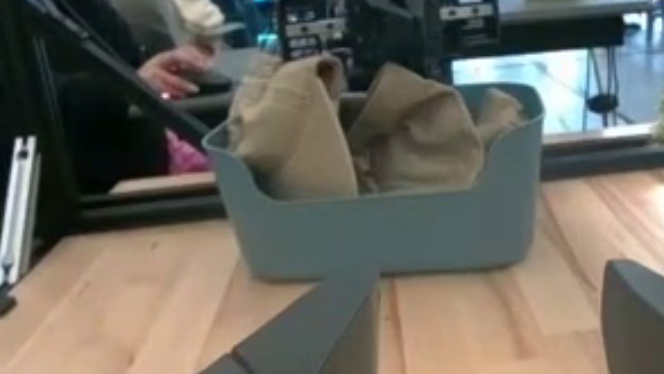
How much distance separates the camera from pixel (458, 313) (centimeters)? Answer: 51.9 centimetres
What's the camera's distance to pixel (490, 1) (centimeters)? Answer: 60.6 centimetres
Give me the depth of pixel (438, 175). (Unit: centimeters) Answer: 59.3 centimetres
Give the depth of pixel (436, 250) relative to the camera. (Unit: centimeters) Answer: 57.6 centimetres
Measure how far pixel (458, 313) and pixel (585, 275) are from each other. (Unit: centimeters) Answer: 10.7 centimetres
So how far away from us is pixel (14, 329) in this picture (centimeters)? Answer: 60.4 centimetres
Quick one: depth of pixel (456, 264) (centimeters)? Answer: 57.9 centimetres
